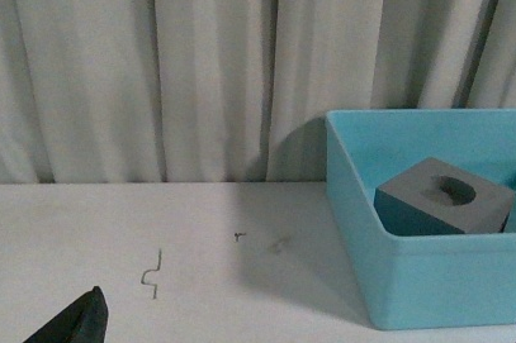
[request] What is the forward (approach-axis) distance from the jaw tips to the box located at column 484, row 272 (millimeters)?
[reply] 223
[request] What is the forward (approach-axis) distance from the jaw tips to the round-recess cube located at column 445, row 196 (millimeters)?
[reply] 318
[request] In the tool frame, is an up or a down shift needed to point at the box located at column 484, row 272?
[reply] down
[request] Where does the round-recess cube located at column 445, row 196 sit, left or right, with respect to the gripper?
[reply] right
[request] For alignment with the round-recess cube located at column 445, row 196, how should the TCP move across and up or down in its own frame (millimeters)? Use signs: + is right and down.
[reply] [165, 166]
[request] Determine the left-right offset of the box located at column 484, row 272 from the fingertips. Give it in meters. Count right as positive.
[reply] 0.166
